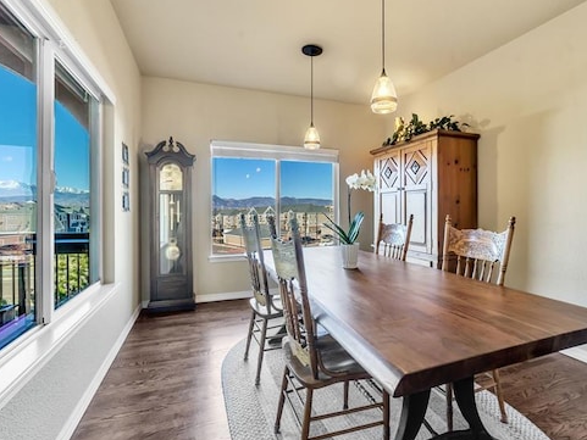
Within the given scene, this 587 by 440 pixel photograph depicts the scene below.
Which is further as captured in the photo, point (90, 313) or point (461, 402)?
point (90, 313)

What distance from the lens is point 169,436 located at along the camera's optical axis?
1.81m

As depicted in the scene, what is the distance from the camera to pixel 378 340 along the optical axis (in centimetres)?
103

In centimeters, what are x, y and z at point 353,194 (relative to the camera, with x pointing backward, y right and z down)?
(-489, 89, -38)

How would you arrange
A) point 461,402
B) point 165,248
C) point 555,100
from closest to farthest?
point 461,402
point 555,100
point 165,248

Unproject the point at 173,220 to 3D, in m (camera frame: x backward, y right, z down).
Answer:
(-3.95, -1.35, -0.01)

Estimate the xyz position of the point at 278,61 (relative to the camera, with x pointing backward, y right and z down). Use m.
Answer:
(-3.47, -0.14, -1.66)

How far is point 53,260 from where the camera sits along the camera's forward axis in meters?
1.83

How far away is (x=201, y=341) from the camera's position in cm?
302

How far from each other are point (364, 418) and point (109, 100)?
9.13ft

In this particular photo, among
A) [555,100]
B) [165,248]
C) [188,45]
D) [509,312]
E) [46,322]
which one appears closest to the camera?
[509,312]

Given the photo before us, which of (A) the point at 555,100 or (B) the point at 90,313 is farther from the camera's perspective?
(A) the point at 555,100

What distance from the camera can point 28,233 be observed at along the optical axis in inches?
65.3

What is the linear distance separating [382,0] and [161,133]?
2.83 meters

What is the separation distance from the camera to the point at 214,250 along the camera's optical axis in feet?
14.3

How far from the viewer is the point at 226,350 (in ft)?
9.26

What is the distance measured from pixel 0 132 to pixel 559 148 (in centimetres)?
353

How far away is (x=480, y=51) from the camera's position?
3.14 metres

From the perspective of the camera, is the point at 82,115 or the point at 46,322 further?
the point at 82,115

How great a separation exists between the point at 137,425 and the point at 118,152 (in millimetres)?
2020

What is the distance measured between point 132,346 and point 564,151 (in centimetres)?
386

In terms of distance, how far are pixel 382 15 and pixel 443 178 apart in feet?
5.15

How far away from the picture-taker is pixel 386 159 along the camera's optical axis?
404cm
